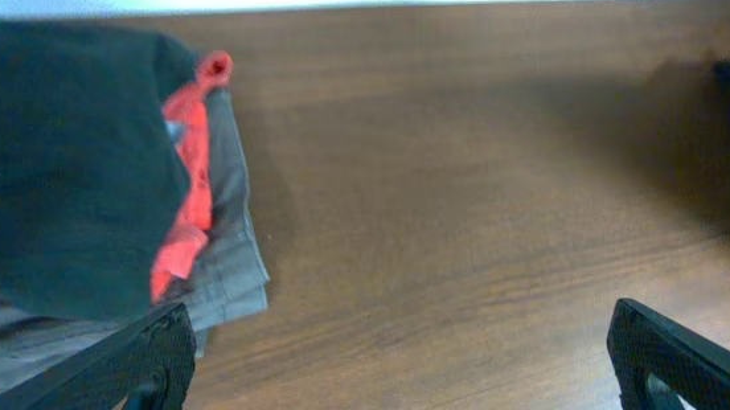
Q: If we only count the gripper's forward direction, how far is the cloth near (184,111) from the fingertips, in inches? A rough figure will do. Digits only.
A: 12
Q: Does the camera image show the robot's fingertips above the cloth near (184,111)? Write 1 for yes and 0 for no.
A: 0
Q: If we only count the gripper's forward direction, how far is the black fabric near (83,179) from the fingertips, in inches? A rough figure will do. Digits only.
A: 7
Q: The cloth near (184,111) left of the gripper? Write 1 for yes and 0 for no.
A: 1
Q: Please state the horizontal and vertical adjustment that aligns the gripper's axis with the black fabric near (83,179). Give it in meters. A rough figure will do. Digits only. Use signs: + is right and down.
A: -0.21, 0.06
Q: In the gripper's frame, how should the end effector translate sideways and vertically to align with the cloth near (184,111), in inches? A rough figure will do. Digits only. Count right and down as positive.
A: -8, 2
